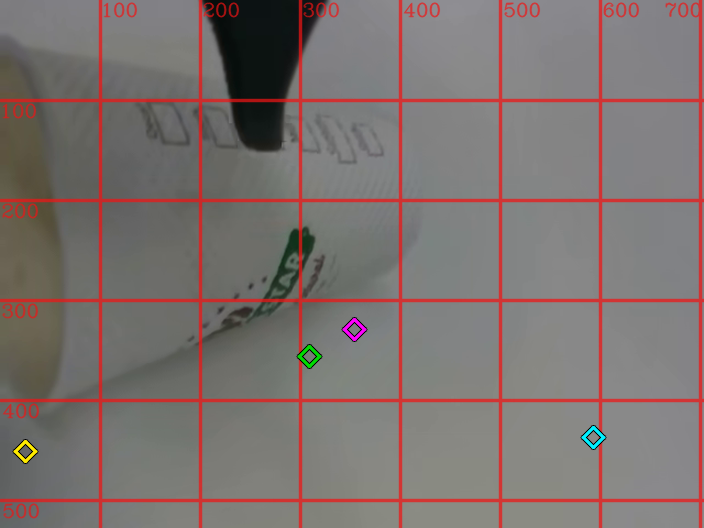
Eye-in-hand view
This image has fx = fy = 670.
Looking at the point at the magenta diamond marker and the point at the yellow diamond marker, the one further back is the point at the magenta diamond marker.
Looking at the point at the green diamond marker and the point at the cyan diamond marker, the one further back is the point at the cyan diamond marker.
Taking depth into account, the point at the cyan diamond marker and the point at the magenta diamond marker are 13.4 cm apart.
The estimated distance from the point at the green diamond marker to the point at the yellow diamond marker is 10.1 cm.
